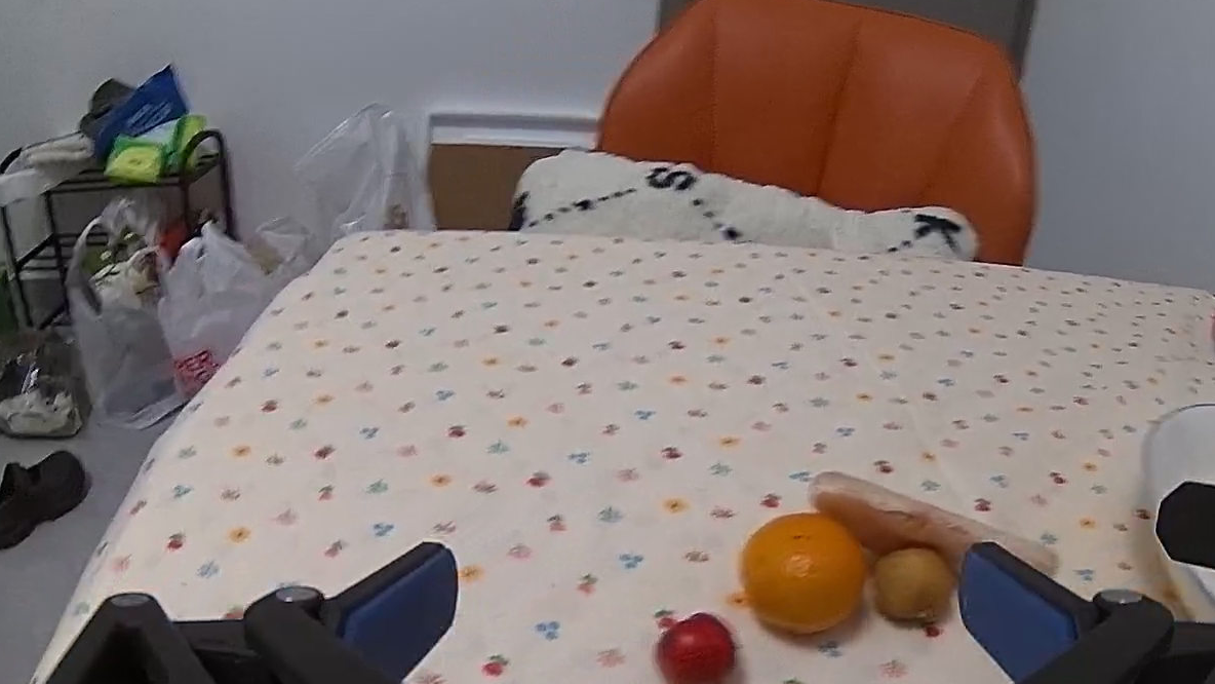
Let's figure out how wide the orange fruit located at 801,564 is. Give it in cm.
Around 3.8 centimetres, I'd say.
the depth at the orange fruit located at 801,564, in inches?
Its depth is about 8.8 inches.
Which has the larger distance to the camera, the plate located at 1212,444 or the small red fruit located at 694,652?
The plate is more distant.
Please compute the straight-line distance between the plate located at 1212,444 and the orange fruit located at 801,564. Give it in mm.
That's roughly 235 millimetres.
